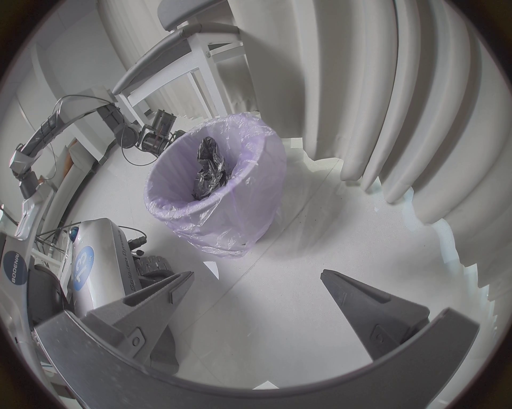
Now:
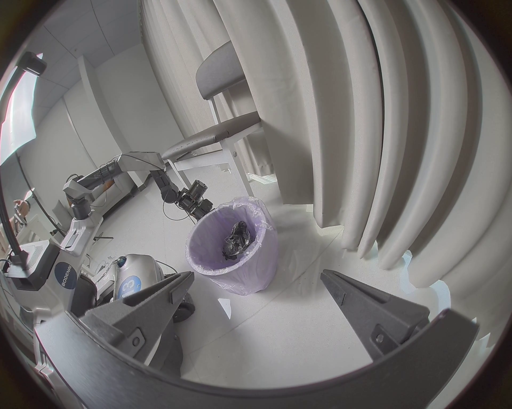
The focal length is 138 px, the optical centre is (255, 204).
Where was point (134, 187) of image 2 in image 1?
[95, 163]
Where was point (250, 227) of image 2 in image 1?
[231, 152]
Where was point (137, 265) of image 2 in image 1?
[90, 232]
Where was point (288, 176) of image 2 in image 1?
[273, 102]
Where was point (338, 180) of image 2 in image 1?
[339, 94]
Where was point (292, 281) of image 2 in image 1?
[289, 222]
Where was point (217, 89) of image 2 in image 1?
[183, 16]
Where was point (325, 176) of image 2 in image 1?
[324, 88]
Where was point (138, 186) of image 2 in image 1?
[99, 160]
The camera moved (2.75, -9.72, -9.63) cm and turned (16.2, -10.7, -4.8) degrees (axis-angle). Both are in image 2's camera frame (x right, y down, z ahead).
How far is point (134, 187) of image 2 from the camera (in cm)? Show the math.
Same point in image 1: (95, 163)
Lens distortion: too large to triangulate
Depth ≈ 193.5 cm
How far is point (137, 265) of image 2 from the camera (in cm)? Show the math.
Same point in image 1: (90, 232)
Lens distortion: too large to triangulate
Depth ≈ 33.2 cm
